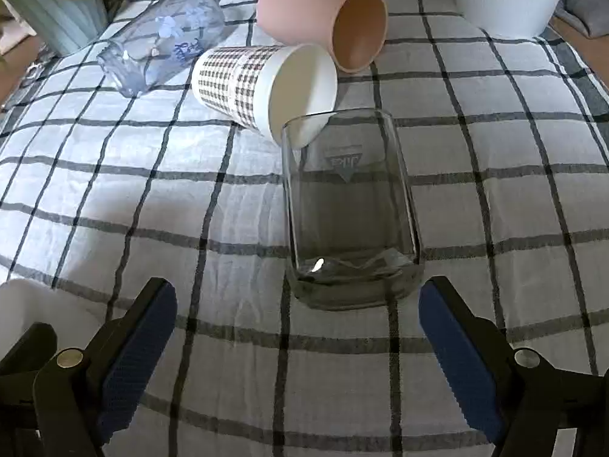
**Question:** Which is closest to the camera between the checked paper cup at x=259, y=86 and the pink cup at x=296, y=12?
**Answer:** Should be the checked paper cup.

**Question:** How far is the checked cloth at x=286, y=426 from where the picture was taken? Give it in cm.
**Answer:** Depth: 15.6 cm.

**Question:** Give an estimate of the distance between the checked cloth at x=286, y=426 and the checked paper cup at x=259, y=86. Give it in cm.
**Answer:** About 18.9 cm, straight-line.

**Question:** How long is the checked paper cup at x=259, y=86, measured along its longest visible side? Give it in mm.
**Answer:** close to 103 mm

